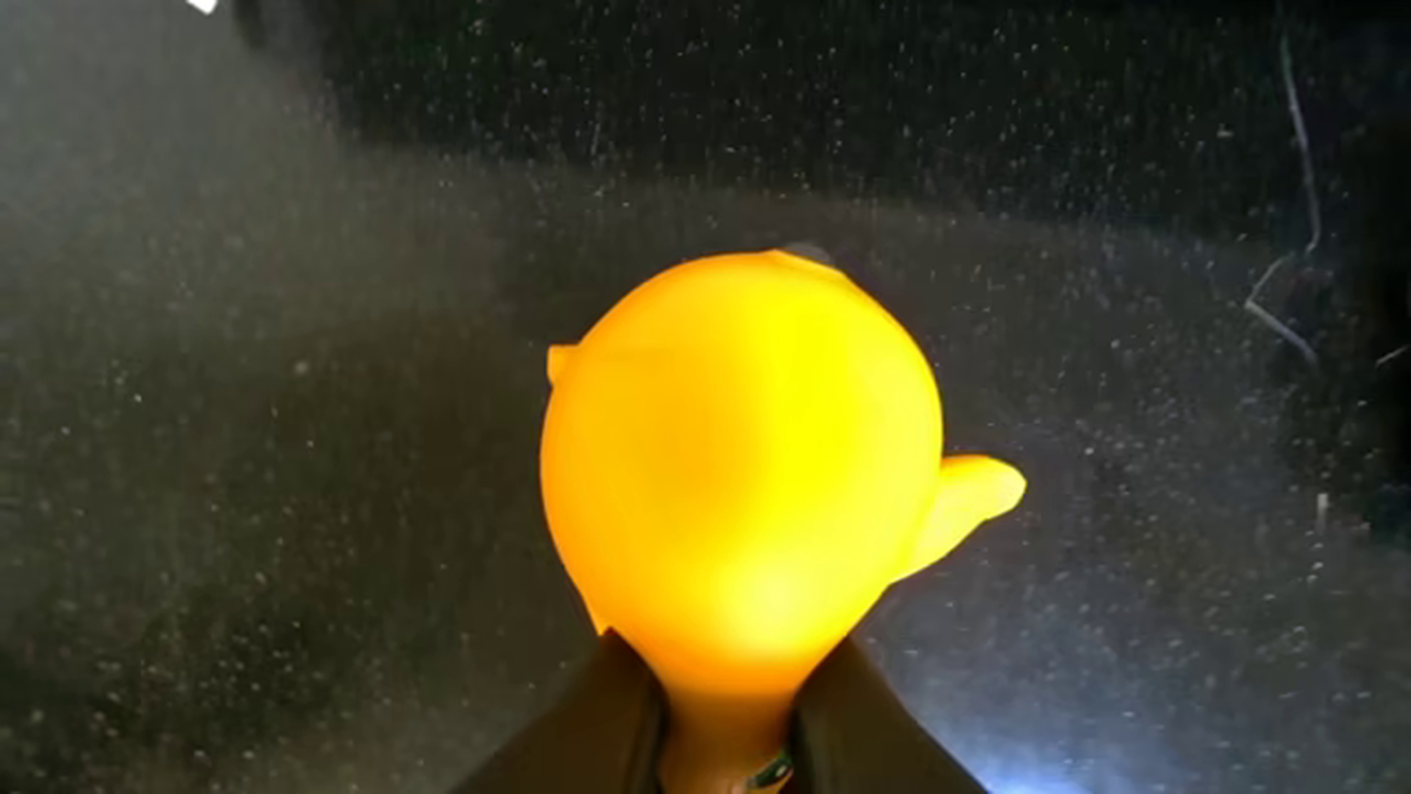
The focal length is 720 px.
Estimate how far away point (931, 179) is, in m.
0.231
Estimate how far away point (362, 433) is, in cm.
22.0
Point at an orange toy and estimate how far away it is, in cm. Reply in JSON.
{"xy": [739, 477], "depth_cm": 7.2}
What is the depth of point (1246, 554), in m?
0.196
